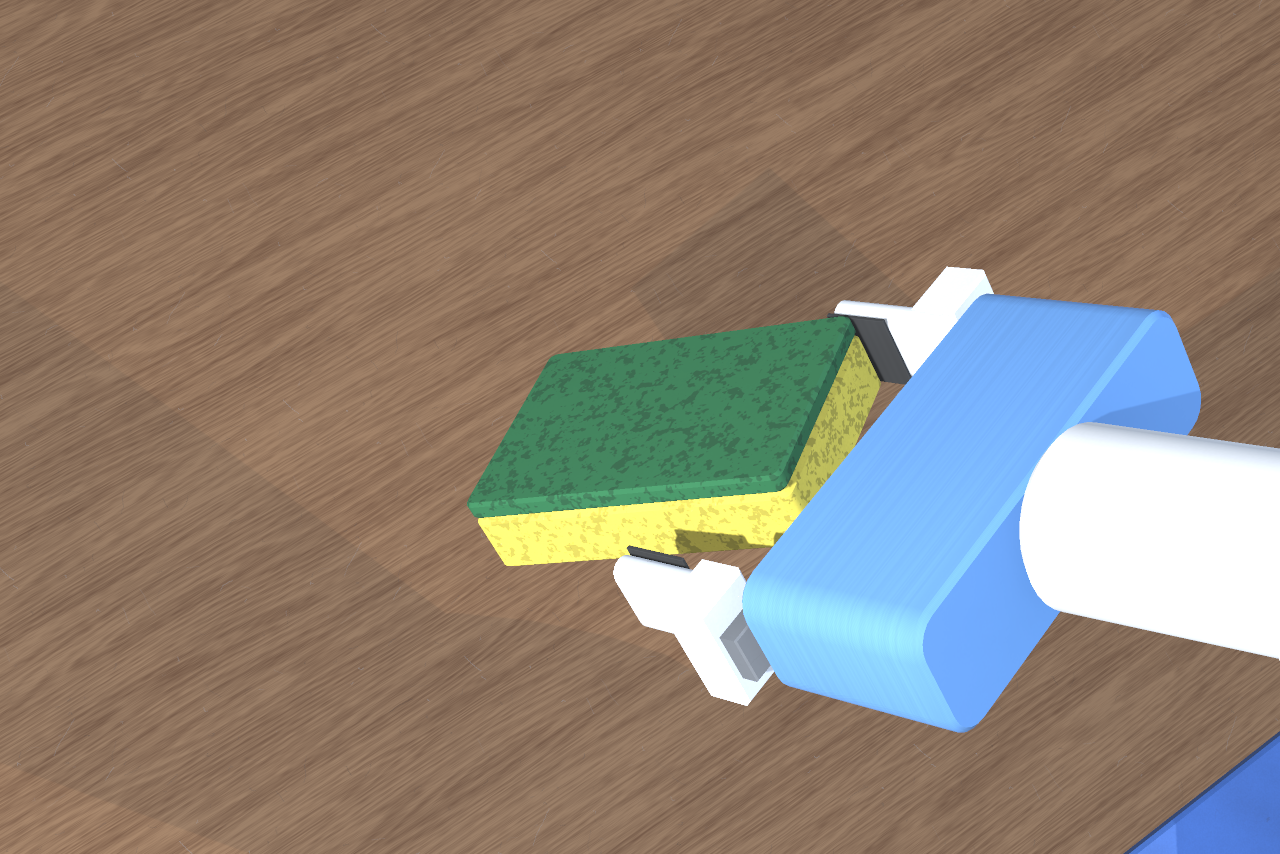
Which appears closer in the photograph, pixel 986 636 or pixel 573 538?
pixel 986 636

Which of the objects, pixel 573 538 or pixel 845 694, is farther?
pixel 573 538

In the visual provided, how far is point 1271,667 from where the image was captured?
72.18 inches

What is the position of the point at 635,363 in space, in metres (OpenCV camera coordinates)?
(-0.001, -0.019, 0.670)

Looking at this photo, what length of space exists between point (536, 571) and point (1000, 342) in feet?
3.909

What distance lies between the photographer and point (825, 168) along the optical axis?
6.373 ft

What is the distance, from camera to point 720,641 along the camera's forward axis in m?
0.566

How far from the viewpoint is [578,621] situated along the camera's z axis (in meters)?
1.749

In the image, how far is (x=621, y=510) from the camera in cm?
62.8

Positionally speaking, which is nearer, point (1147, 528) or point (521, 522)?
point (1147, 528)

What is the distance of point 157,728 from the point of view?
166.3cm

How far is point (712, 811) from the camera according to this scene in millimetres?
1710

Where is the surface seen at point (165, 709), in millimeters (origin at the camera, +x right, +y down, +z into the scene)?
(-349, 208, 1670)

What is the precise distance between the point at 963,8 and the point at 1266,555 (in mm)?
1600

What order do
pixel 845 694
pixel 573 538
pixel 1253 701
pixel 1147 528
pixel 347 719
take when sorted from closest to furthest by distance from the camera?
pixel 1147 528 → pixel 845 694 → pixel 573 538 → pixel 347 719 → pixel 1253 701

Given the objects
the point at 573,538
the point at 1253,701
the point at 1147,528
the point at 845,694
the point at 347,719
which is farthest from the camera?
the point at 1253,701

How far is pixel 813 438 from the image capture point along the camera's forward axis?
615 millimetres

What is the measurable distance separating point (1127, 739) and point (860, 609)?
1315 mm

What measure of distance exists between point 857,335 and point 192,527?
115.8 centimetres

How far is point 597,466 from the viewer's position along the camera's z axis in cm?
63.7

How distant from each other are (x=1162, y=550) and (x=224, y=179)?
1.428 m

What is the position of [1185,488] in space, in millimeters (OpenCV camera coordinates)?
(122, 14, 508)

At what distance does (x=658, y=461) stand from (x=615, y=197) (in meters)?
1.288
